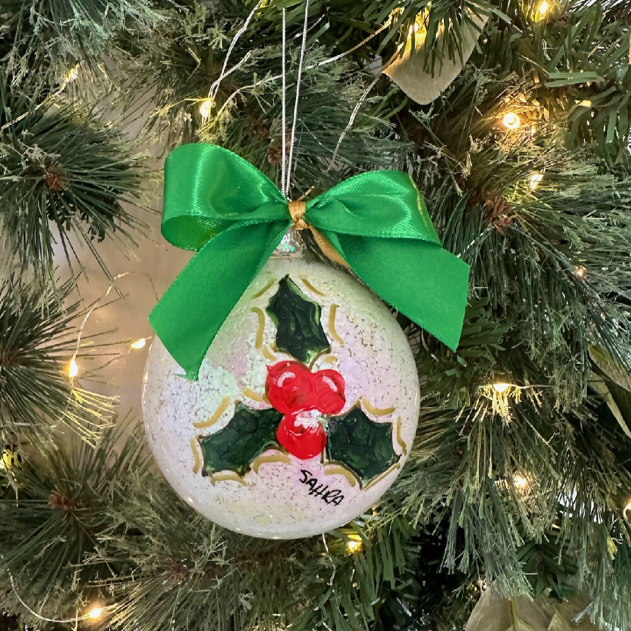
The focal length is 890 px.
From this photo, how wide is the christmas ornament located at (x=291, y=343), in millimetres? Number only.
85
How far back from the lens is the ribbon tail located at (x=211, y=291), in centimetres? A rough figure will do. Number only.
25
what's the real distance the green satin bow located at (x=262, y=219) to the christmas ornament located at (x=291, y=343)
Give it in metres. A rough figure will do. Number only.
0.04
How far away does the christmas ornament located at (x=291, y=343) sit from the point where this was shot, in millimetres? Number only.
247
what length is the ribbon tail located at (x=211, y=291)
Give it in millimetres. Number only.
47
